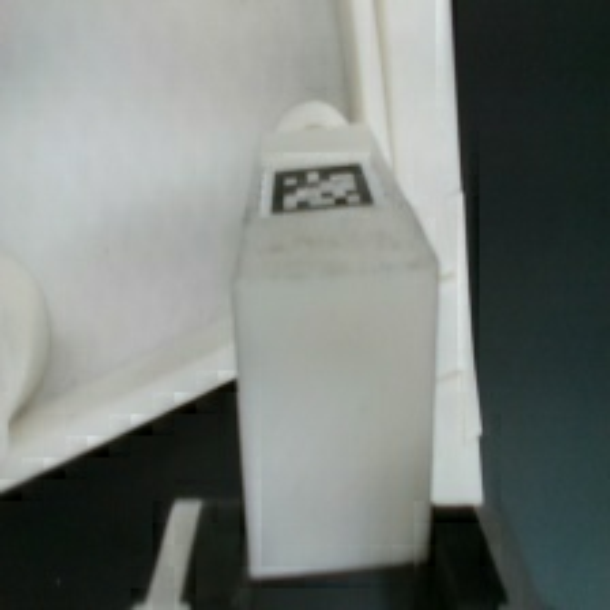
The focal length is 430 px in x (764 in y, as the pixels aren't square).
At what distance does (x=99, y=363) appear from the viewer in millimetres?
162

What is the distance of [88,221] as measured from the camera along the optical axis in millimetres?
154

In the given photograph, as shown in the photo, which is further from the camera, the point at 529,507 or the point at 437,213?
the point at 529,507

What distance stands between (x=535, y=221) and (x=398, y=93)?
7.8 centimetres

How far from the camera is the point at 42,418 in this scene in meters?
0.15

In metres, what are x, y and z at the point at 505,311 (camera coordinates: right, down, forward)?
(0.081, 0.003, 0.178)

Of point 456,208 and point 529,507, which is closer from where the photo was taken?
point 456,208

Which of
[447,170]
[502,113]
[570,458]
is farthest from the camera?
[570,458]

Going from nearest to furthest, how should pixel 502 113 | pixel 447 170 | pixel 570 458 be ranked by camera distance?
1. pixel 447 170
2. pixel 502 113
3. pixel 570 458

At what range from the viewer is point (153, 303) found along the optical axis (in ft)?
0.53

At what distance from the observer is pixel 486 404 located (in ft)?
0.60

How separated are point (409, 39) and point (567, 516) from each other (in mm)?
148

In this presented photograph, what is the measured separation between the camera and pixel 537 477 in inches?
7.53

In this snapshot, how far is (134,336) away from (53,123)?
4.9 cm

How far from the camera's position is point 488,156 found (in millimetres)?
168

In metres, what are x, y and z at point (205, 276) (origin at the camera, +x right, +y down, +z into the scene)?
(-0.039, -0.005, 0.161)

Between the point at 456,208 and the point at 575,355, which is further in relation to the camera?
the point at 575,355

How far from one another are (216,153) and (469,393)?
0.10 metres

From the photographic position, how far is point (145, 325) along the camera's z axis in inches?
6.36

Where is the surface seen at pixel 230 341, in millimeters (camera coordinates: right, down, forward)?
(-26, 8, 140)

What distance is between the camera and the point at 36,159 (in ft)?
0.49

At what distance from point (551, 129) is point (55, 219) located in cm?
18.7
